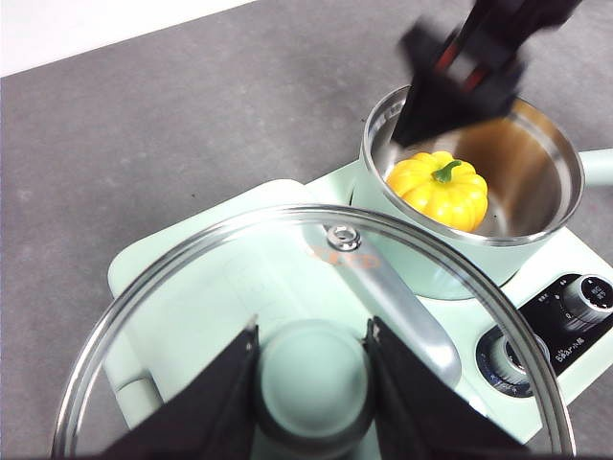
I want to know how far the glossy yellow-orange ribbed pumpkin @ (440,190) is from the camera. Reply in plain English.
Its depth is about 33.6 centimeters.

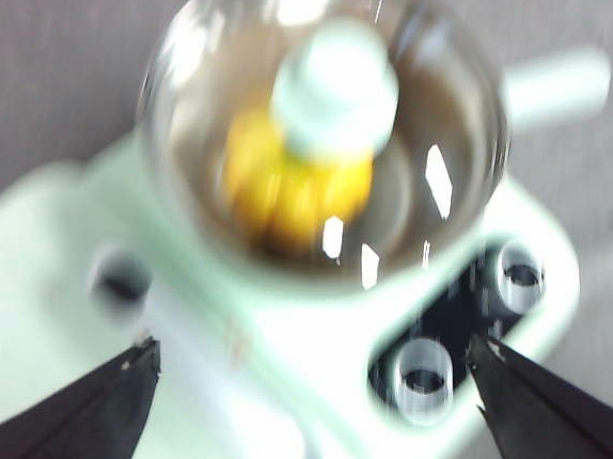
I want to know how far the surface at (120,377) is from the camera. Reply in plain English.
Its depth is about 10.1 centimeters.

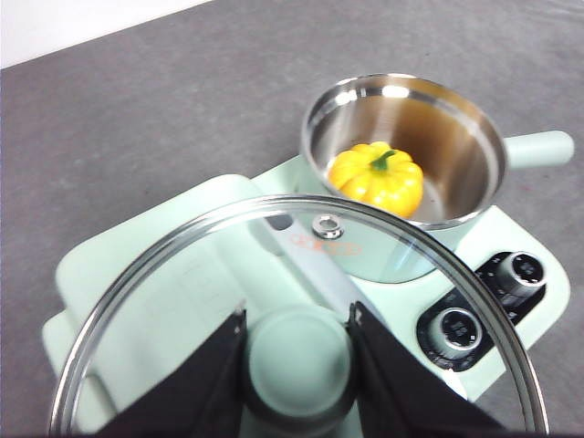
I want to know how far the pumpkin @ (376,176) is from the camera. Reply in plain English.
Its depth is about 33.8 centimeters.

